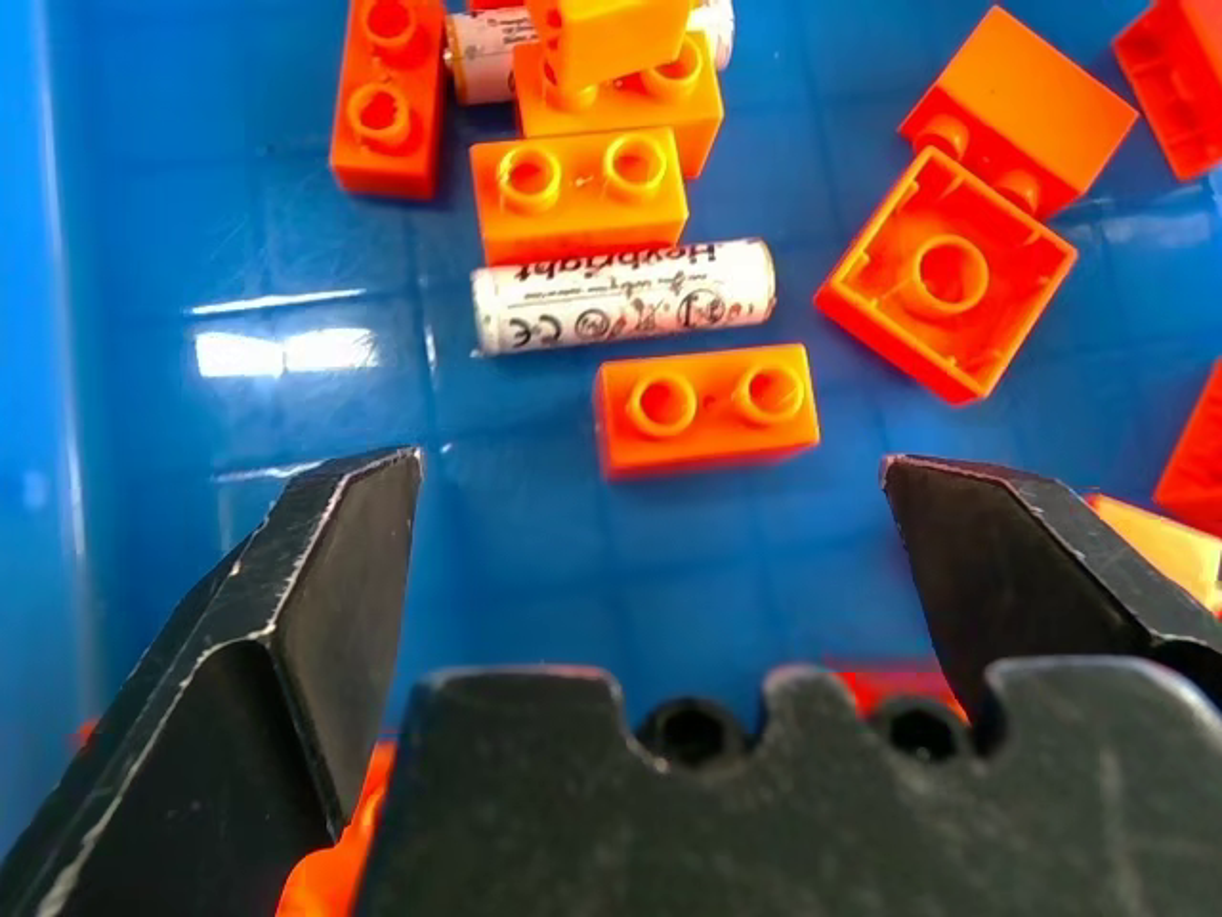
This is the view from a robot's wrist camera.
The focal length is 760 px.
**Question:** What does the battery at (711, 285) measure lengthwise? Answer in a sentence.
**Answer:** The length of the battery at (711, 285) is about 0.047 m.

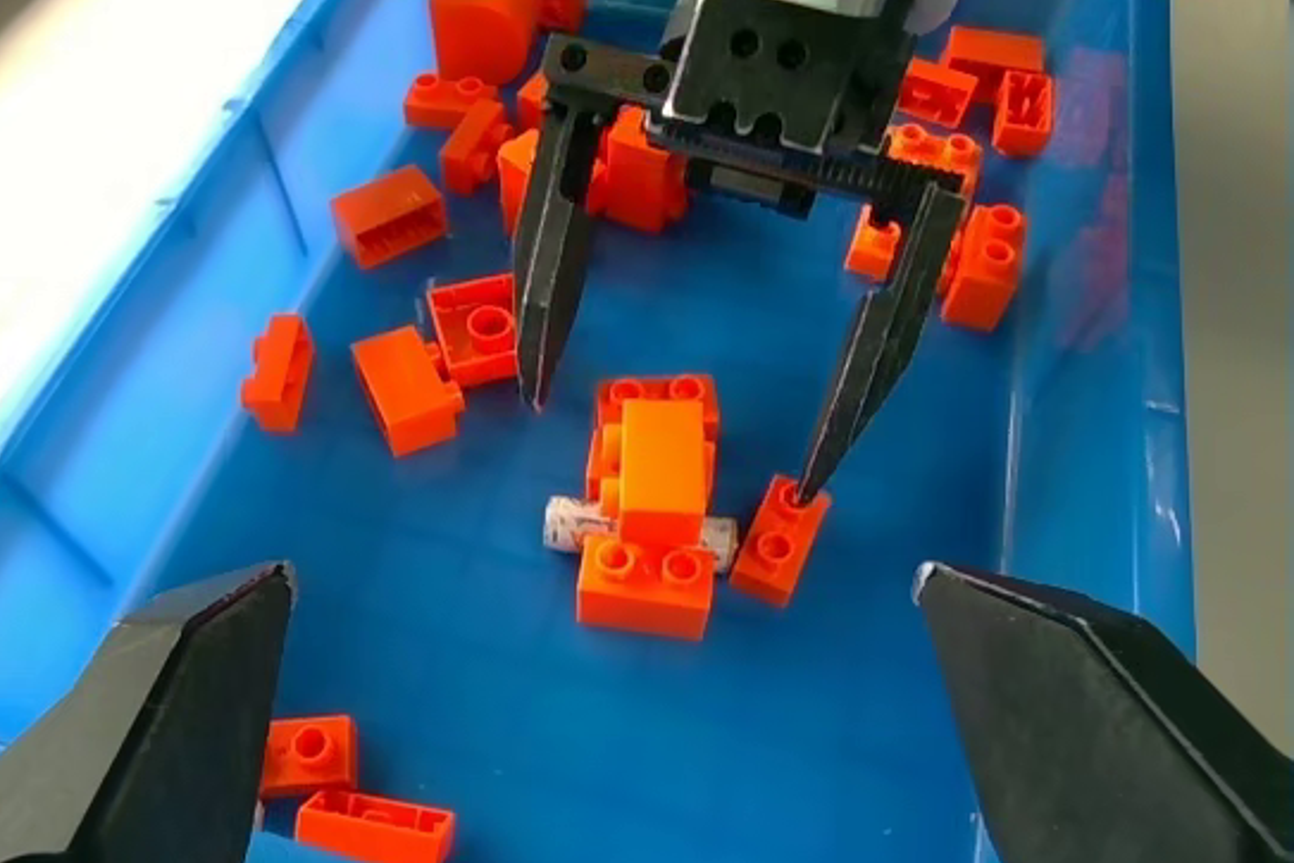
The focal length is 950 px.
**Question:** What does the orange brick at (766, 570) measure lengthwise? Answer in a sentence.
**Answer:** The length of the orange brick at (766, 570) is about 0.025 m.

